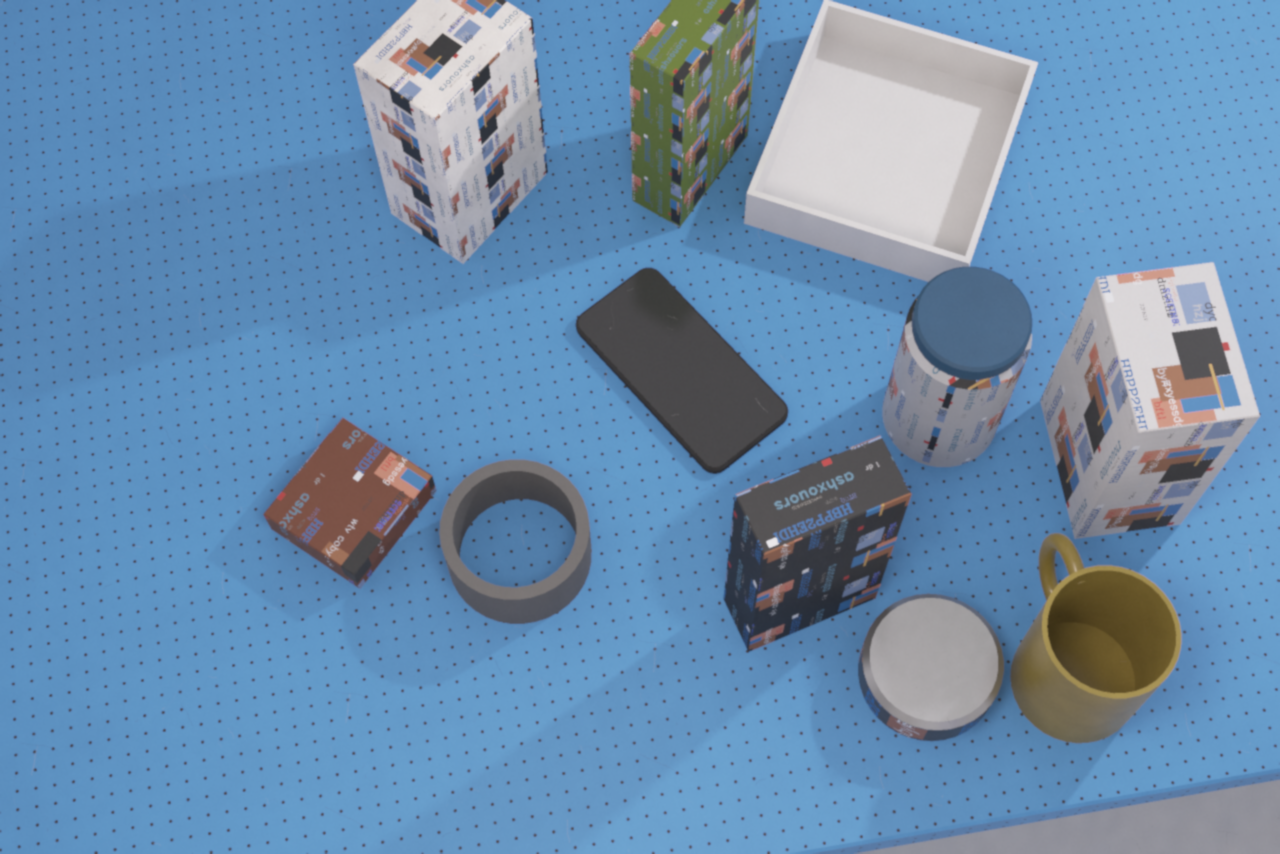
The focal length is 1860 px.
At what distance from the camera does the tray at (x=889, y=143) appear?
1299 mm
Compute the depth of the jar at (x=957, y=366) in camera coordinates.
1073 mm
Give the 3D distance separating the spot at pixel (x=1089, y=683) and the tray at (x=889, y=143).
401 mm
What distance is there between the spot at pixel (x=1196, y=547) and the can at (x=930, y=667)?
203 mm
